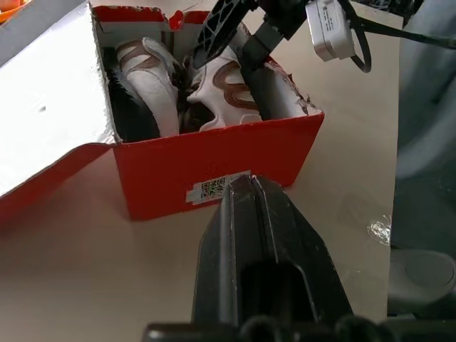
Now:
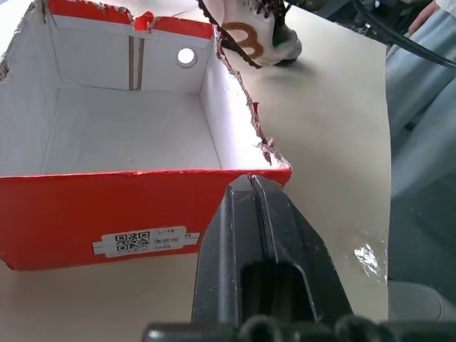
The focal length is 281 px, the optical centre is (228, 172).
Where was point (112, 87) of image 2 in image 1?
hidden
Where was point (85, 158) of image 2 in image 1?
hidden
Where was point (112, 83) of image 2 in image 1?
hidden
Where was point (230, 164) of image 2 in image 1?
hidden
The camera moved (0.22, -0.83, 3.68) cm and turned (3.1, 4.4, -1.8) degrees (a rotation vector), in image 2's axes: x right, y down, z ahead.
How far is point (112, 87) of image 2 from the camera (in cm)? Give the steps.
Same point in image 1: hidden, so can't triangulate
Estimated depth: about 25.2 cm
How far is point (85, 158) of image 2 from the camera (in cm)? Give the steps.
Same point in image 1: hidden, so can't triangulate
Estimated depth: about 20.0 cm
